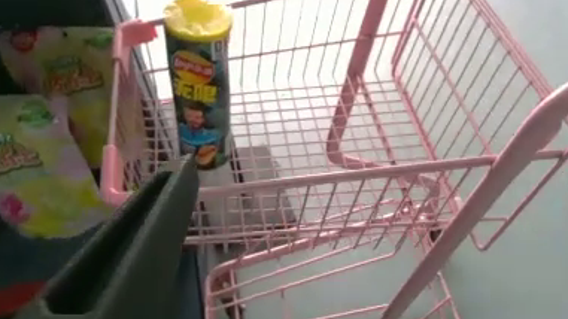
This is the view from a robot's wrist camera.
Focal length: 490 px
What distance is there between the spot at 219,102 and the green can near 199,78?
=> roughly 4.1 centimetres
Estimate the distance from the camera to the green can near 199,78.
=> Estimated at 54.4 centimetres.
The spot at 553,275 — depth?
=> 117.3 centimetres.
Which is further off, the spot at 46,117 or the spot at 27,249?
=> The spot at 27,249 is farther.
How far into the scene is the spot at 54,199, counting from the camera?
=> Close to 67.1 centimetres.
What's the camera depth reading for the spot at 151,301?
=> 9.2 centimetres from the camera.
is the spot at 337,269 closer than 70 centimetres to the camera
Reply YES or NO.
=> NO
